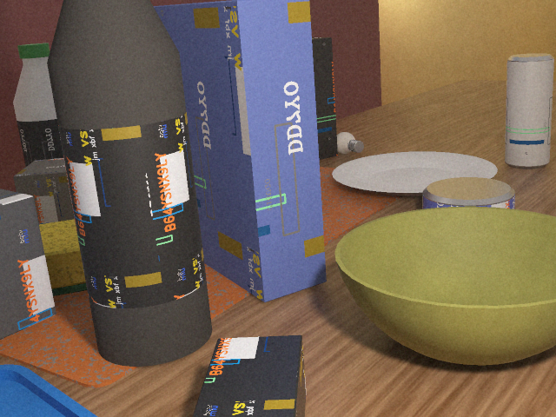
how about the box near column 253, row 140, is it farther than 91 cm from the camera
nope
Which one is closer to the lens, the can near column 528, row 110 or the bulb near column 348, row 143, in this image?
the can
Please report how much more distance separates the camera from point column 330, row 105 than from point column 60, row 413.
approx. 53.0 cm
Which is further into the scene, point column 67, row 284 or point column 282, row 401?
point column 67, row 284
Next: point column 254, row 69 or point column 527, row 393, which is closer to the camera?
point column 527, row 393
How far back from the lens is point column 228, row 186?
approx. 50.3 cm
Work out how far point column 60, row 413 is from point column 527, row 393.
approx. 25.9 cm
